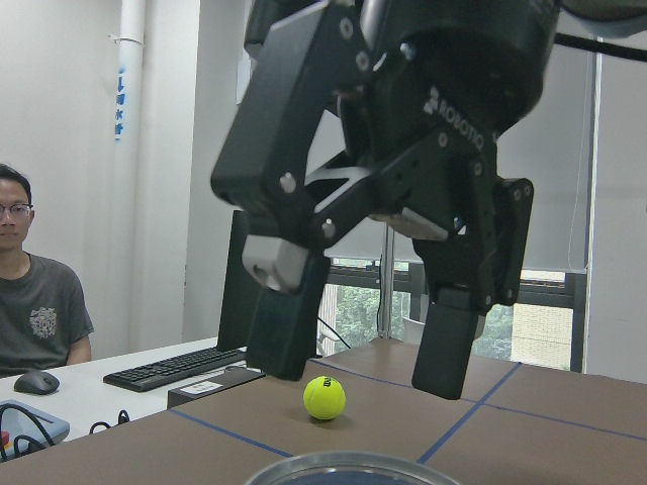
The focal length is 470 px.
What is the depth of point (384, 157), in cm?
15.1
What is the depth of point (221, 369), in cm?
138.1
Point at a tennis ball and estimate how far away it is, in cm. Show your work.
Location: (325, 396)
Endpoints: (324, 376), (324, 419)
Size in the image = 419 - 376 = 43 px
Physical size: about 6.6 cm
Depth = focal length * physical size / size in the image = 470 * 6.6 / 43 = 72.1 cm
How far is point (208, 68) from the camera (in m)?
2.45
